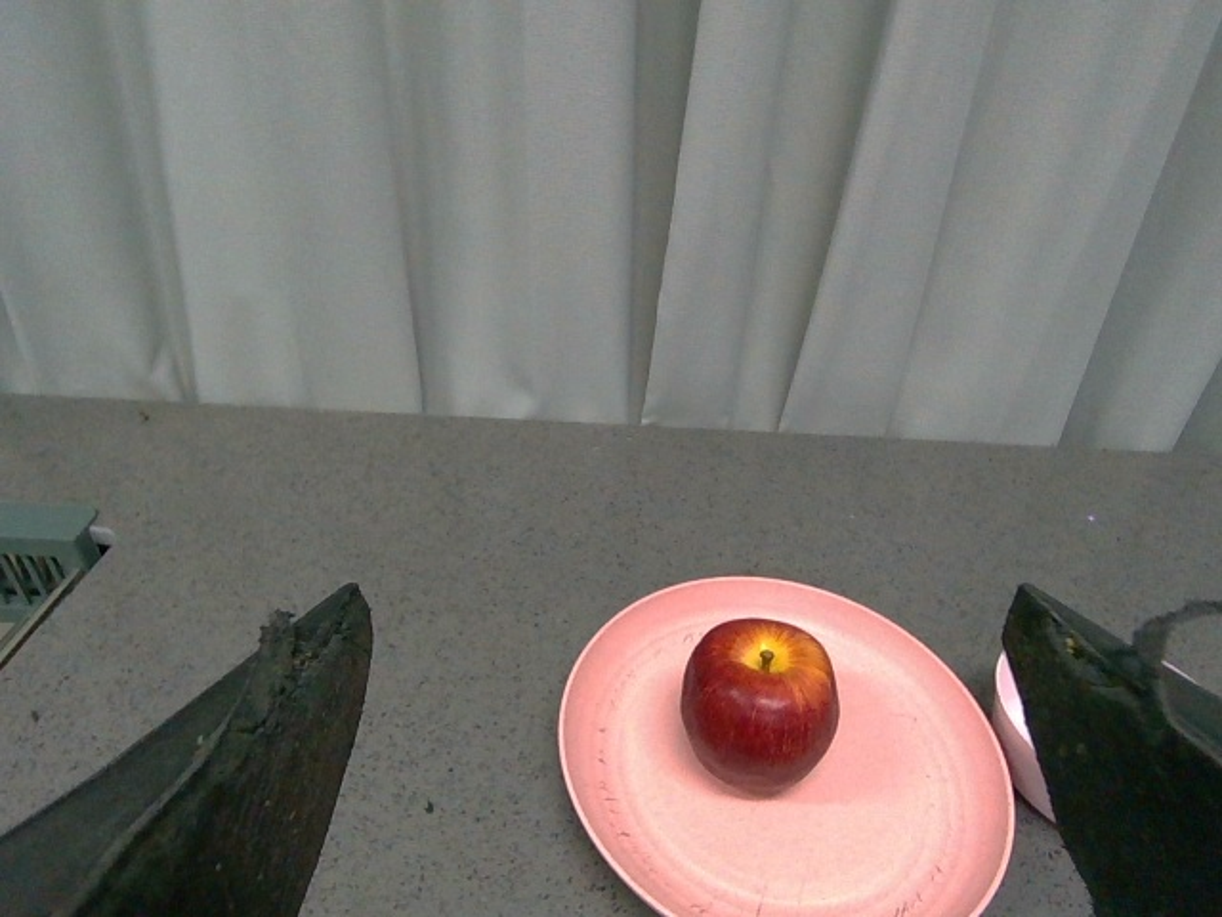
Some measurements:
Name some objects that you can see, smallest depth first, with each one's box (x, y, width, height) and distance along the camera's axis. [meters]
- red apple: [680, 619, 160, 176], 0.349 m
- pink plate: [559, 577, 455, 340], 0.381 m
- green plastic crate: [0, 502, 103, 165], 0.533 m
- white curtain: [0, 0, 1222, 451], 0.599 m

